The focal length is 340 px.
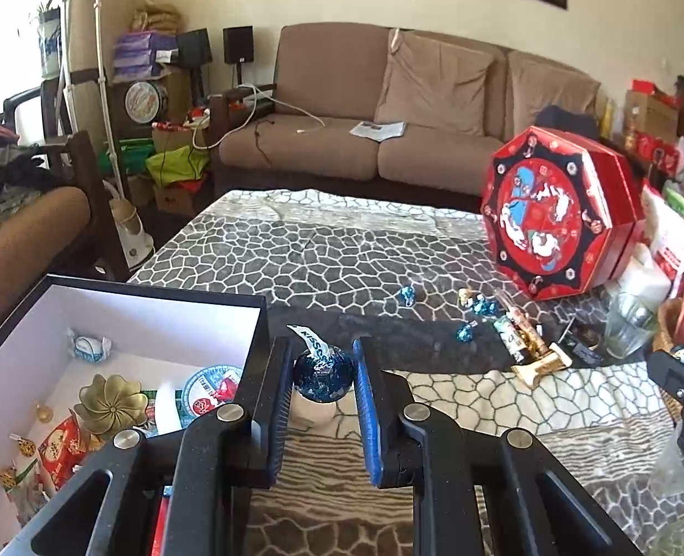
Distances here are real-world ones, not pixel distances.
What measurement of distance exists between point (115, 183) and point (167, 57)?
808 mm

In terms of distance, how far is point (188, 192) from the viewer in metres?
1.38

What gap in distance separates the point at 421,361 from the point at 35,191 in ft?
3.59

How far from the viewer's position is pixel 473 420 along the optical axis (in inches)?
12.78

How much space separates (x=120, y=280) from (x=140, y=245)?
24.7cm

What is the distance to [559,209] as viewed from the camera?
41.1 cm

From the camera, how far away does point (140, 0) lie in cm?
124.2

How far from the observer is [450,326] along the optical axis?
44.6cm

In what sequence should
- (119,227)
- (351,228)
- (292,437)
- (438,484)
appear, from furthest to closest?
(119,227) > (351,228) > (292,437) > (438,484)

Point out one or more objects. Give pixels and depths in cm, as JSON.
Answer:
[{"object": "blue foil chocolate", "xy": [324, 376], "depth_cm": 10.5}, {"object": "red octagonal gift tin", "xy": [555, 216], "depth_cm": 41.9}, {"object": "black box", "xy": [263, 327], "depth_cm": 28.9}]

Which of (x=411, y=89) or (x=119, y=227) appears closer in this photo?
(x=119, y=227)

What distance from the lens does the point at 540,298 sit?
0.48m

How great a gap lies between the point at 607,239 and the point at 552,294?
131 mm

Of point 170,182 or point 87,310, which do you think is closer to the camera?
point 87,310

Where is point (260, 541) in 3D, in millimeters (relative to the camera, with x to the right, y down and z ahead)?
(-64, 224, 217)

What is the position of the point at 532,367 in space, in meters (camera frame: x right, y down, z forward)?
(0.240, 0.115, 0.372)

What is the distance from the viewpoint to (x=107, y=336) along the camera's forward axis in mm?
340

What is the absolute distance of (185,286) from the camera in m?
0.48
